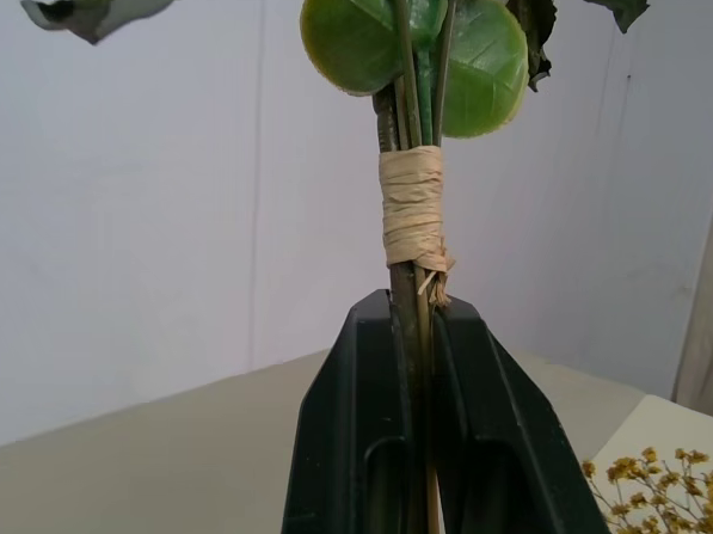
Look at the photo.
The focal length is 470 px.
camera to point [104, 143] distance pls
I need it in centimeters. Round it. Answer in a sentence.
From the viewpoint of this photo, point [104, 143] is 46 cm away.

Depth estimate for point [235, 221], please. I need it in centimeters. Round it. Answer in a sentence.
The distance from the camera to point [235, 221] is 58 cm.

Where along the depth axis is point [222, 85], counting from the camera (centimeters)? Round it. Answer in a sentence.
From the viewpoint of this photo, point [222, 85] is 53 cm away.

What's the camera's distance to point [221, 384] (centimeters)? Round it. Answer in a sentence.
The distance between the lens and point [221, 384] is 60 cm.

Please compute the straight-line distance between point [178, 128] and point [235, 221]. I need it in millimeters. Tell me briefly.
Straight-line distance, point [178, 128] to point [235, 221]: 126 mm.

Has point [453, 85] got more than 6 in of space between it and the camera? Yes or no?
No.

